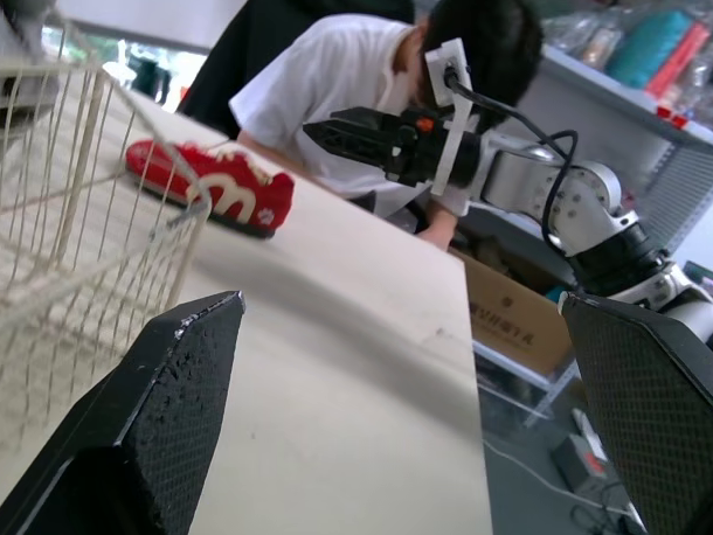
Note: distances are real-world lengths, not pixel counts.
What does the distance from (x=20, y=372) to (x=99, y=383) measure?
0.624ft

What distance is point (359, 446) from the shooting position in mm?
282

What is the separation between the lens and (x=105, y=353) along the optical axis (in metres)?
0.248

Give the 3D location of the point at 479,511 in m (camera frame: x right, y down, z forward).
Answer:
(0.076, 0.150, 0.280)

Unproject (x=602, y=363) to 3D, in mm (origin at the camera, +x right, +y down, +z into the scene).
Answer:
(46, 18, 86)

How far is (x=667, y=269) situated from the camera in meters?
0.334

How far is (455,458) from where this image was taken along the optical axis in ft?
1.027

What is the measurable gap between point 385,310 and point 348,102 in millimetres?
576

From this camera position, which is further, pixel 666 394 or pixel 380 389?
pixel 380 389

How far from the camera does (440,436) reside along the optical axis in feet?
1.068

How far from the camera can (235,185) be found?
0.441m

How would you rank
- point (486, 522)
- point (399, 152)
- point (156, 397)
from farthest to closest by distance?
point (399, 152), point (486, 522), point (156, 397)

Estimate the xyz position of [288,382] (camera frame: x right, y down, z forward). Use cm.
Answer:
(-4.4, 7.5, 30.2)

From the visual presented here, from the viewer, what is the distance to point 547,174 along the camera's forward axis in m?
0.357

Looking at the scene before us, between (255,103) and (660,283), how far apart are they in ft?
2.660

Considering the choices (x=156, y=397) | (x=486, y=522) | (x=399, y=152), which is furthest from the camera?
(x=399, y=152)

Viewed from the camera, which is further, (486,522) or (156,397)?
(486,522)

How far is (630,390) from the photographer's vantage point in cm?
7.5

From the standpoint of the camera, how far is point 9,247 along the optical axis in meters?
0.278

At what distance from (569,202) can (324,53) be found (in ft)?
2.200

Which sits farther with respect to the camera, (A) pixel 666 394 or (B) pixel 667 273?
(B) pixel 667 273

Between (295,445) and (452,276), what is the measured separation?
16.64 inches
